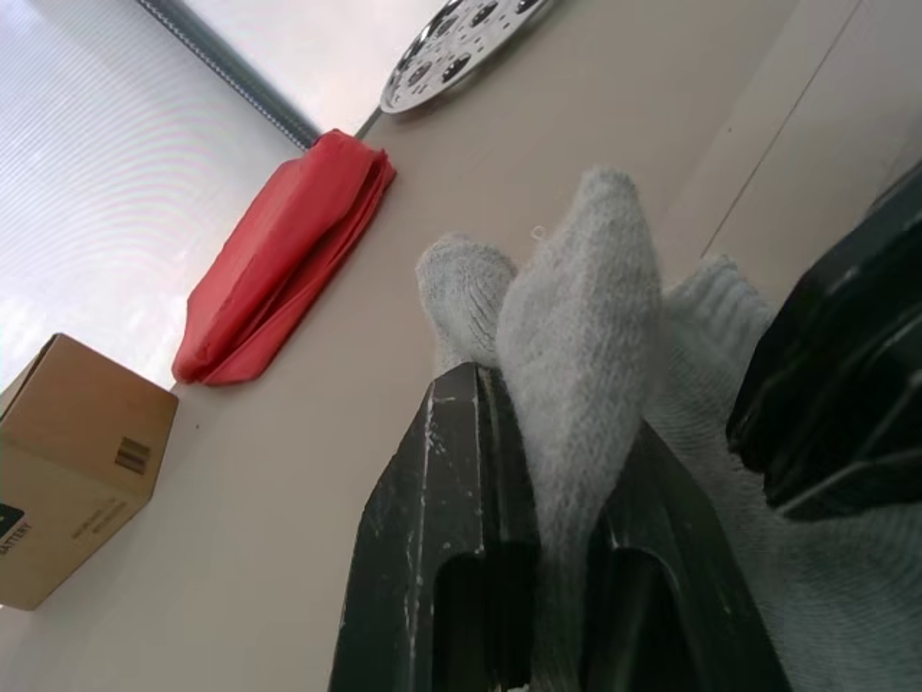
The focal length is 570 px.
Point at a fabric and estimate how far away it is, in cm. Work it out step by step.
Location: (314, 208)
Edge pixels: (192, 381), (360, 143)
Size in the image = sqrt((360 - 192)^2 + (381 - 143)^2) = 291 px
True size ≈ 21.1 cm
Depth = focal length * true size / size in the image = 570 * 21.1 / 291 = 41.3 cm
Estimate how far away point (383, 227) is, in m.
0.407
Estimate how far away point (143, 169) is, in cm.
65.6
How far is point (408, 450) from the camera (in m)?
0.066
